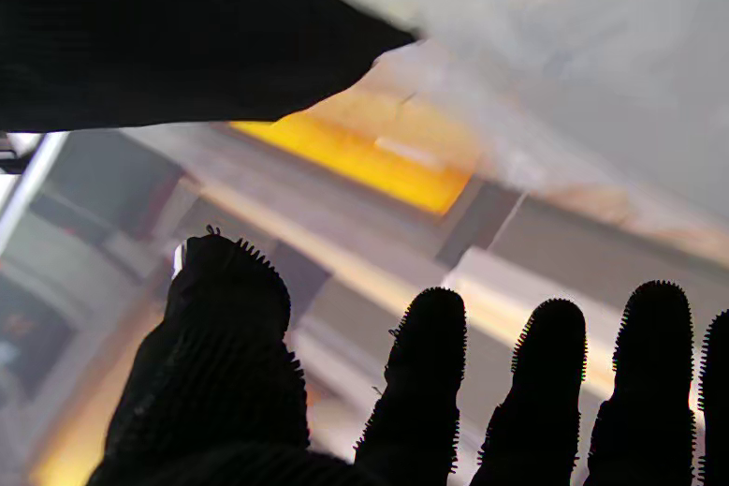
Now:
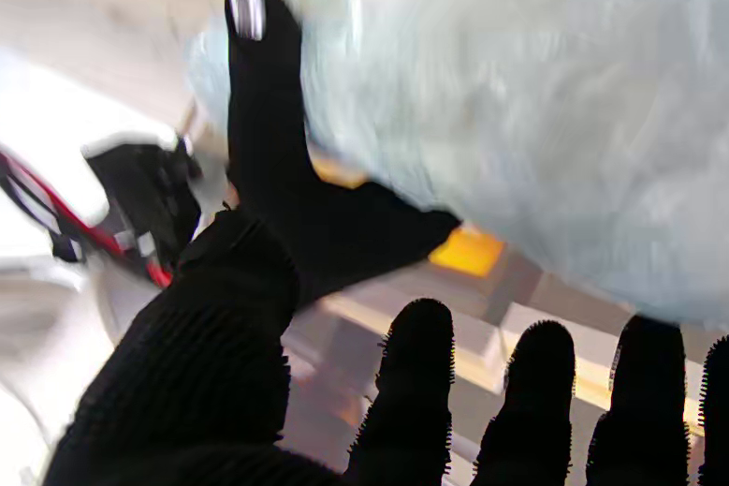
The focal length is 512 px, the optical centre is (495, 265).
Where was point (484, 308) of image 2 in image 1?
[437, 248]
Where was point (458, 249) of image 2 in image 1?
[413, 181]
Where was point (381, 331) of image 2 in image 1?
[323, 259]
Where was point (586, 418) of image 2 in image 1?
hidden
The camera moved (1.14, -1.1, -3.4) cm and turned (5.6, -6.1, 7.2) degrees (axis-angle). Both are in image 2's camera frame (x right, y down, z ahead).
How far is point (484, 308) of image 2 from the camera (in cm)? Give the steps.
Same point in image 1: (437, 248)
Lens distortion: small
With the camera's turn undone = (437, 248) rotated by (-5.6, 6.1, -7.2) degrees = (493, 302)
Disparity in x = 493 - 484 = 9 px, too small to triangulate
Estimated depth ≈ 60.6 cm
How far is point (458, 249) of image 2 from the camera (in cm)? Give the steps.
Same point in image 1: (413, 181)
Lens distortion: small
With the camera's turn undone = (413, 181) rotated by (-5.6, 6.1, -7.2) degrees = (462, 240)
Disparity in y = 240 - 249 = -9 px, too small to triangulate
Estimated depth ≈ 67.1 cm
